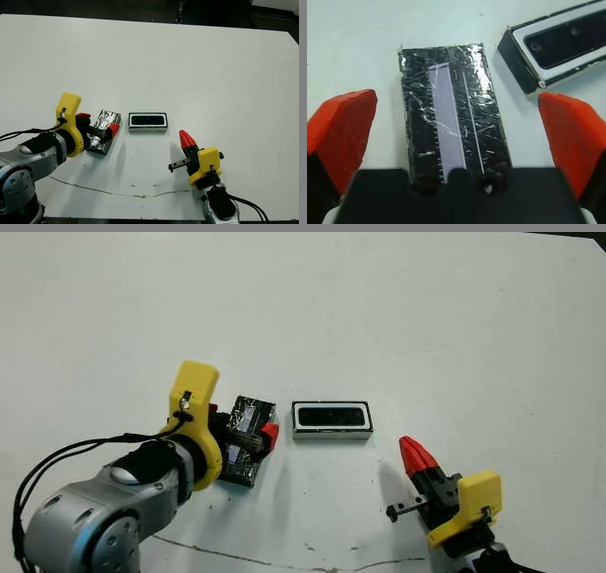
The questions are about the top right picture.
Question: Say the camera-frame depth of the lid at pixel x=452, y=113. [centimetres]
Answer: 13.1

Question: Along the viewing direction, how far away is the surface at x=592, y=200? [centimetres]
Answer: 8.1

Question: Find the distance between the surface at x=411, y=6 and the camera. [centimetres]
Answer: 18.8

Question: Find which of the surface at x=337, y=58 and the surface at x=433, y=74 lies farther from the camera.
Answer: surface at x=337, y=58

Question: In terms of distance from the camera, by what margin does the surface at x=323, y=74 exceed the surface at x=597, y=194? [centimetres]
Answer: 7.9

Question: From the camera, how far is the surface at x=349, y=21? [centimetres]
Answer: 17.4

